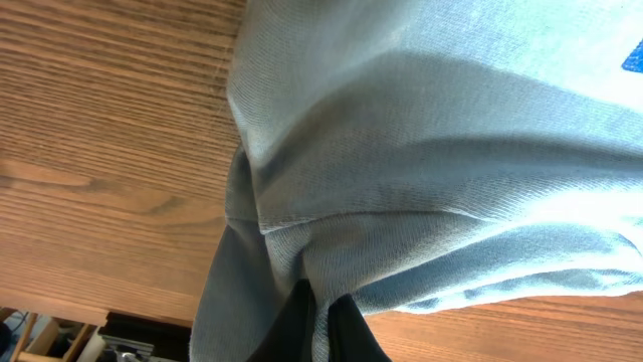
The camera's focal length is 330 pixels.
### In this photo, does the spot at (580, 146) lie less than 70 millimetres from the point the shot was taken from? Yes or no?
No

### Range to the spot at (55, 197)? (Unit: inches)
6.7 inches

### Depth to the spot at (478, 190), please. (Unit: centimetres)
10.1 centimetres

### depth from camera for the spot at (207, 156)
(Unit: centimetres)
13.0 centimetres

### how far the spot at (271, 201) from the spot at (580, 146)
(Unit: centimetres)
9.9 centimetres

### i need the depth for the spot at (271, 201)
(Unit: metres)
0.110 metres

